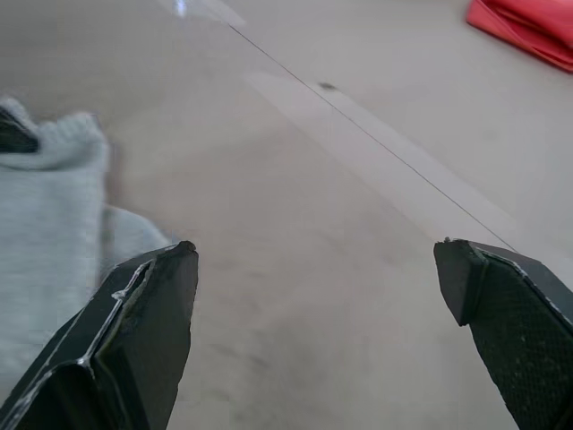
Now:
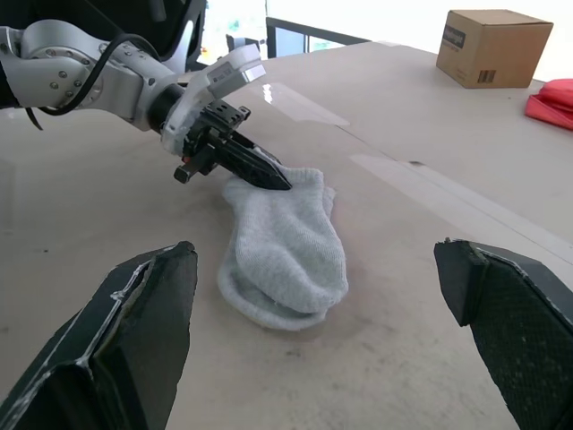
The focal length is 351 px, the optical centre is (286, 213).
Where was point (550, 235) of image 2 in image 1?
[479, 196]
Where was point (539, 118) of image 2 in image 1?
[481, 28]
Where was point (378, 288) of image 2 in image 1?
[248, 296]
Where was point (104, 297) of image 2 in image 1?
on the gripper
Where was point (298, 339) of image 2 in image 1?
hidden
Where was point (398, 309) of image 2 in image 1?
[272, 329]
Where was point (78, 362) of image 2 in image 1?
on the gripper
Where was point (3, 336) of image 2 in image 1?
out of view
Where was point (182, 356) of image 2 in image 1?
on the gripper
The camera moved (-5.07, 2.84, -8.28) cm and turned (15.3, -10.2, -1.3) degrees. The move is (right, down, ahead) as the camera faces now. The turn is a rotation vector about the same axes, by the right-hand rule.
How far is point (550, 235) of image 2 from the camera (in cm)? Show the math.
Same point in image 1: (479, 196)
Lens distortion: small
Corrected for the turn = (479, 196) rotated by (-15.3, 10.2, 1.3) degrees = (577, 301)
Disparity in y = 301 - 235 = 66 px
Pixels from centre = 301 - 213 = 88 px
Depth = (focal length × move down - pixels from centre × move ahead) / disparity = (351 × 2.84 - 88 × (-8.28)) / 66 = (996.84 - (-728.64)) / 66 = 1725.48 / 66 = 26.1 cm
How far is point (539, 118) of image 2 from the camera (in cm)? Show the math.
Same point in image 1: (481, 28)
Lens distortion: too large to triangulate
Estimated depth ≈ 44.4 cm
